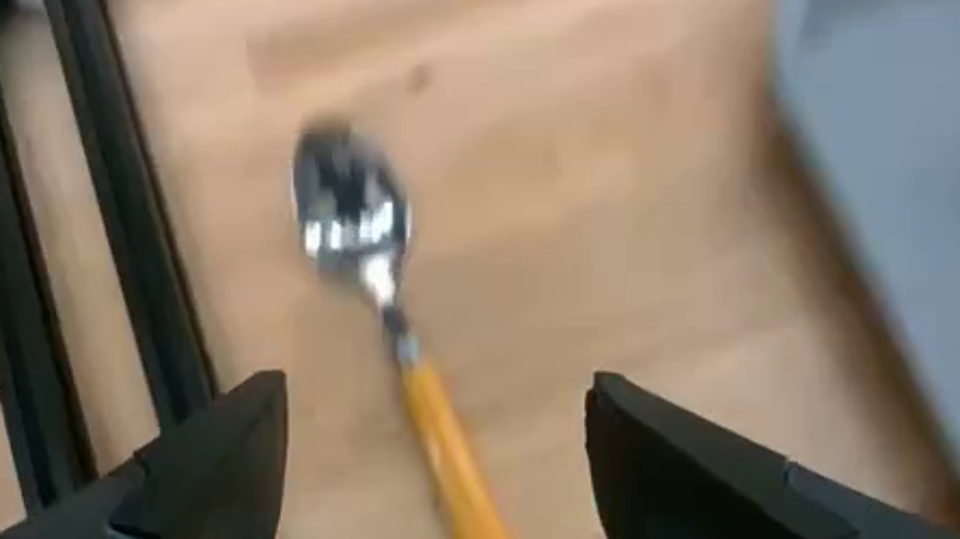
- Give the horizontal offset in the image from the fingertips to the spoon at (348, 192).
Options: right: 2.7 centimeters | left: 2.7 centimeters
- left: 2.7 centimeters
